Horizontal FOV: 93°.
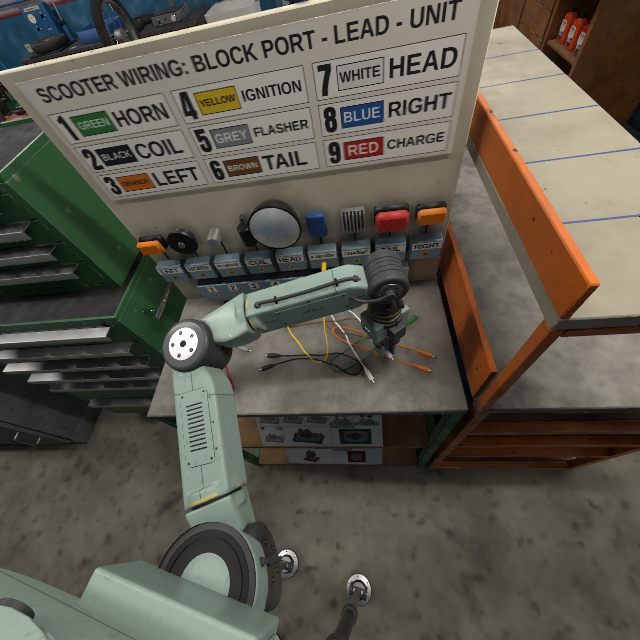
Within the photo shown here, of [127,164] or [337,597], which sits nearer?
[127,164]

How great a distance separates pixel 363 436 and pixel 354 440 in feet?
0.119

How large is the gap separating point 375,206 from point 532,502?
136.2 centimetres

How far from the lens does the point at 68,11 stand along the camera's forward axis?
377.7 centimetres

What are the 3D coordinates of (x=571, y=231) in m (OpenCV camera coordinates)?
(0.359, -0.126, 0.434)

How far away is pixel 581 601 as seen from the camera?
3.484 ft

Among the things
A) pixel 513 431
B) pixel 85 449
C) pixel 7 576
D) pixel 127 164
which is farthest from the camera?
pixel 85 449

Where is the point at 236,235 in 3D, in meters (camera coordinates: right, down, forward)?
(-0.207, -0.210, 0.753)

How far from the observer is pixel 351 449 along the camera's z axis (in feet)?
4.306

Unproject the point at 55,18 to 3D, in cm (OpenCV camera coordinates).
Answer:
(-324.2, -369.6, 372.1)

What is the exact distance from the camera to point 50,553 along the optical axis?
1420 millimetres

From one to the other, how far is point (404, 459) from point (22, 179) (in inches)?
60.20

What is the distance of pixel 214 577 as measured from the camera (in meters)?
0.374

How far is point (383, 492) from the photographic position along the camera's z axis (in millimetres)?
1338

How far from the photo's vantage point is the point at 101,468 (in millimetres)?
1605

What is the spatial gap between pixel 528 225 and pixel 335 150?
1.164 feet

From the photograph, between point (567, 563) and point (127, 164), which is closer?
point (127, 164)

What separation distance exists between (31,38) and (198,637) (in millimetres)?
6597

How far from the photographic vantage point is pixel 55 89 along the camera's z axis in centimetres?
50.2

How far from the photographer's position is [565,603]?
106.5 centimetres

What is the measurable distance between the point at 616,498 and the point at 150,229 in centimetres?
189.3

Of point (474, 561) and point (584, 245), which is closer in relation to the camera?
point (584, 245)

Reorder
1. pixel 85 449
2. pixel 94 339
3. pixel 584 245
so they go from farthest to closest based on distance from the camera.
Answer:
pixel 85 449 > pixel 94 339 > pixel 584 245
